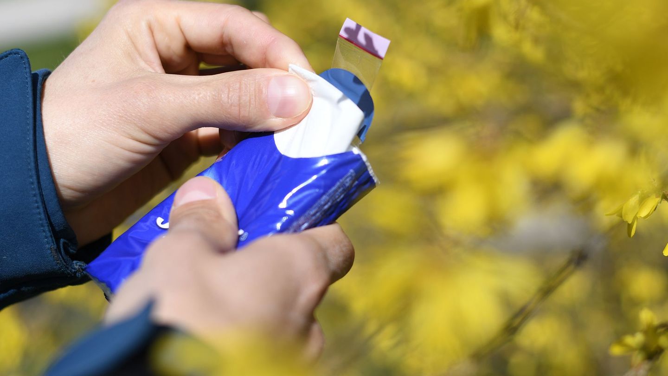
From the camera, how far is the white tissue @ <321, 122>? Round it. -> About 8 inches.
